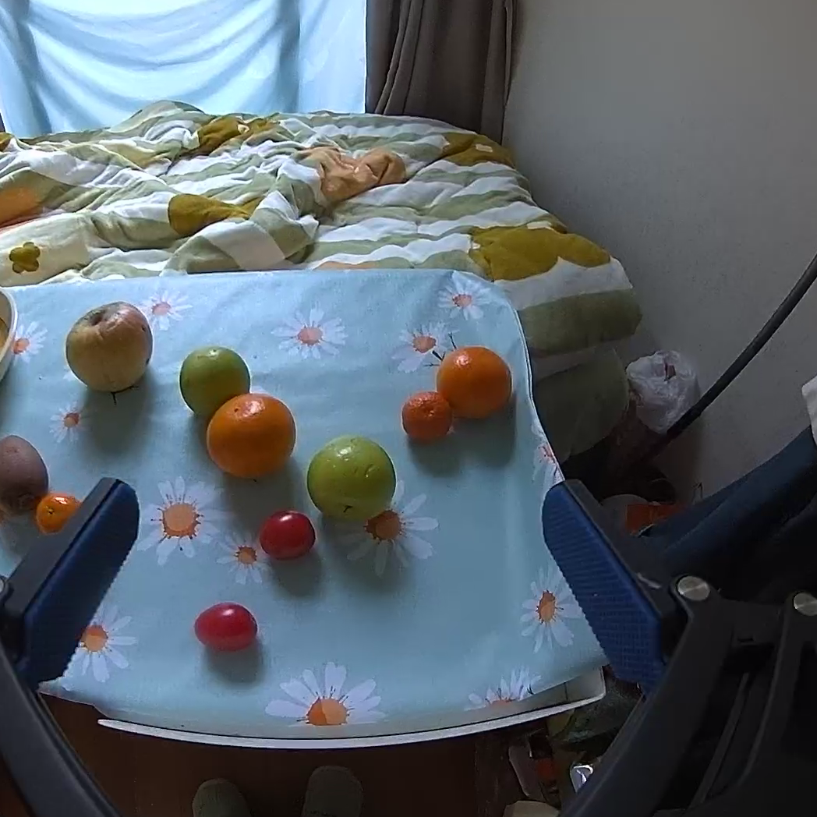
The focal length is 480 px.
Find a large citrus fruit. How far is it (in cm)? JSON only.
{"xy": [252, 431], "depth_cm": 30.1}
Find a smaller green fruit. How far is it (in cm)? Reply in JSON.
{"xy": [213, 375], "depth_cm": 33.9}
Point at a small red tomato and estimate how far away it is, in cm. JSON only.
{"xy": [226, 628], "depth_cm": 23.3}
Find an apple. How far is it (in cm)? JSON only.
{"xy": [109, 343], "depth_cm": 33.5}
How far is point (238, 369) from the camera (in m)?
0.35
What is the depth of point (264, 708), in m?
0.21
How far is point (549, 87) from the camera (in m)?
1.07
